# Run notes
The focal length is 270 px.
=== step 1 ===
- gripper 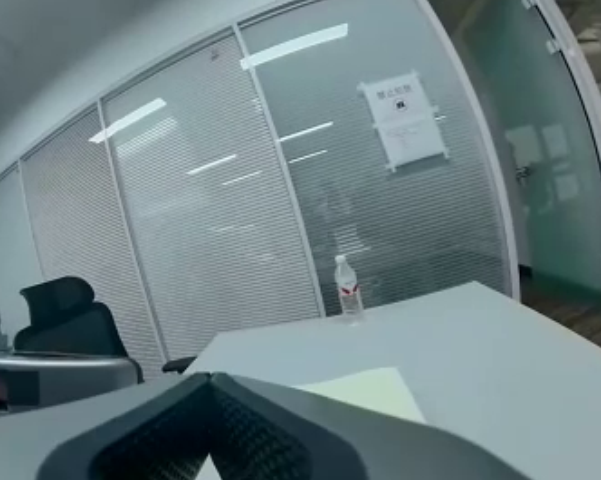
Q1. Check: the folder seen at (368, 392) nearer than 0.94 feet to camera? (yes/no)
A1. no

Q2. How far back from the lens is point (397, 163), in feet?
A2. 4.7

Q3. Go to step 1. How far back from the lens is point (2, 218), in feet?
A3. 5.3

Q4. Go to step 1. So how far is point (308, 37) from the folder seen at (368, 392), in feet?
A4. 5.6

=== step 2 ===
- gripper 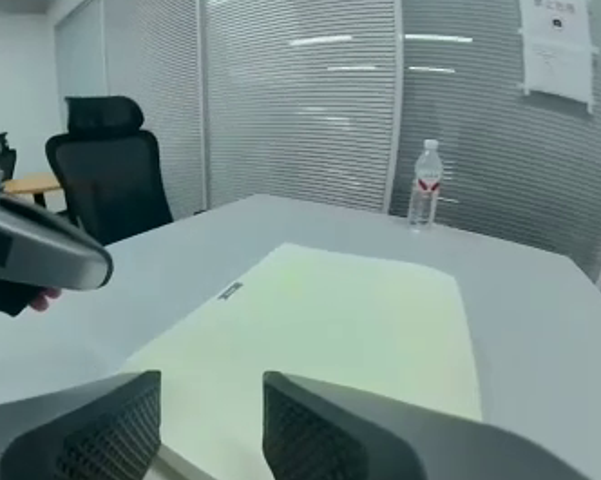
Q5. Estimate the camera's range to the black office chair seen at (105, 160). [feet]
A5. 2.6

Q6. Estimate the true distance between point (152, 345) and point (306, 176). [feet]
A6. 4.3

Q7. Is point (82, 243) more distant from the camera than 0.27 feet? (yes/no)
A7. yes

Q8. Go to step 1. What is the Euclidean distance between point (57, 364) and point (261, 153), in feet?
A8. 4.8

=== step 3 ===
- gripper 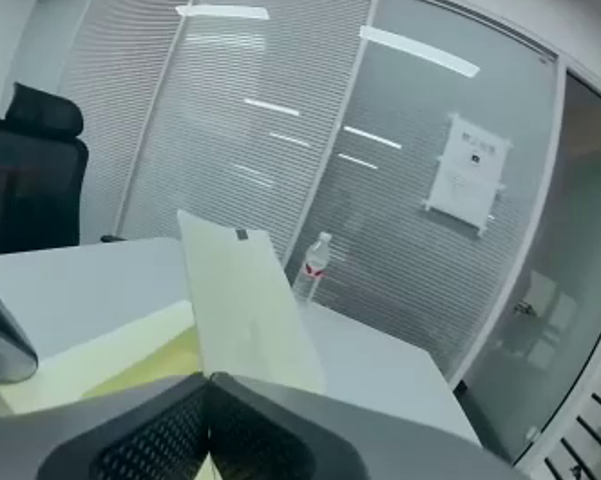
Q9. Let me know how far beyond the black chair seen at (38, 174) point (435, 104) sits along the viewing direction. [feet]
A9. 2.0

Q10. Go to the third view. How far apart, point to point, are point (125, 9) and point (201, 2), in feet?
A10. 2.2

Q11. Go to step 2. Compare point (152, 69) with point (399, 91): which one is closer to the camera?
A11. point (399, 91)

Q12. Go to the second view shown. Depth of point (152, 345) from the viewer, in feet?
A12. 0.6

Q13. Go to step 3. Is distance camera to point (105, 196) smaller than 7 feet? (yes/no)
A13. yes

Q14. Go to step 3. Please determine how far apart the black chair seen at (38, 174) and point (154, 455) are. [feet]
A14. 3.6

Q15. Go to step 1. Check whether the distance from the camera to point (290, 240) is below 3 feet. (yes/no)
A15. no

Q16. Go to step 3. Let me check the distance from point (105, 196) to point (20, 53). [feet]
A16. 7.1

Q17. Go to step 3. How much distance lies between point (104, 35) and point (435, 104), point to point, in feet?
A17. 7.3

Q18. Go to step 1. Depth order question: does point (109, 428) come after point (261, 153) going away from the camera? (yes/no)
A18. no

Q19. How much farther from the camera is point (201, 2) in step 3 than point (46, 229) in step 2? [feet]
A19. 4.0

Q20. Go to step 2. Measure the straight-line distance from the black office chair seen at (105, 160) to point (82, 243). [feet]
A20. 3.1

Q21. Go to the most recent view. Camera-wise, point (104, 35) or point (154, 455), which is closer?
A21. point (154, 455)

